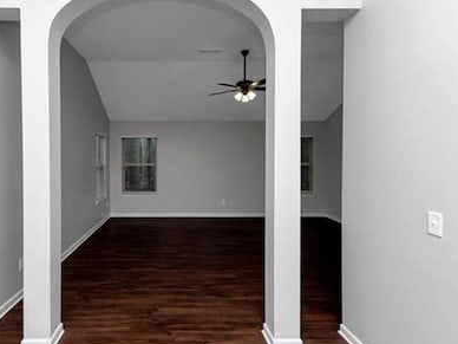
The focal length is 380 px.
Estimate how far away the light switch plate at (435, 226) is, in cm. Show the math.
Opposite edges: (436, 211), (436, 237)
Actual size: about 12.7 cm
Apparent size = 237 - 211 = 26 px
Depth = focal length * actual size / apparent size = 380 * 12.7 / 26 = 185.6 cm
